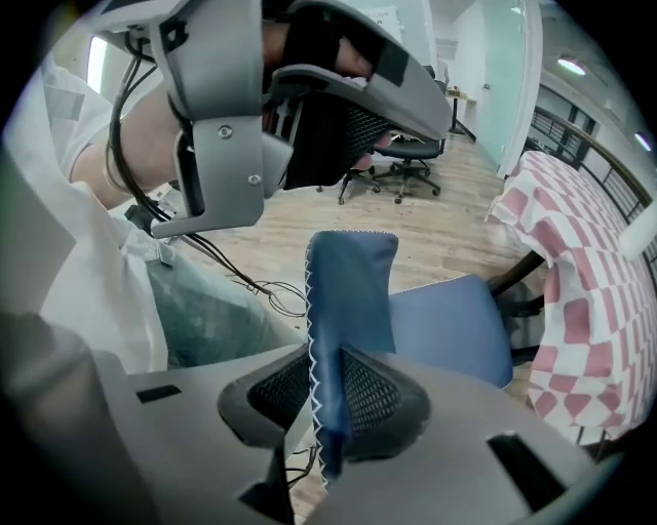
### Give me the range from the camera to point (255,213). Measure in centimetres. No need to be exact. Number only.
7

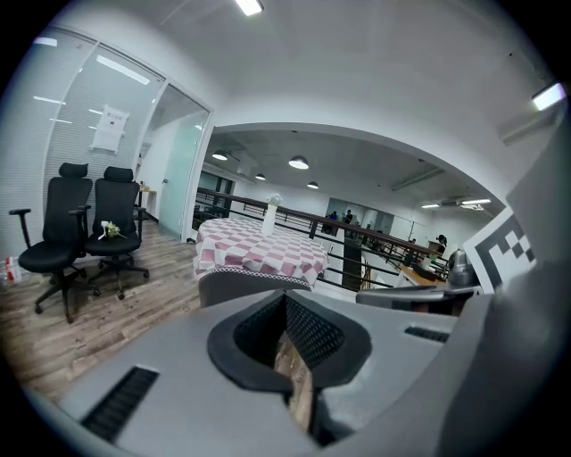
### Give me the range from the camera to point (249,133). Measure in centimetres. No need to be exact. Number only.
411

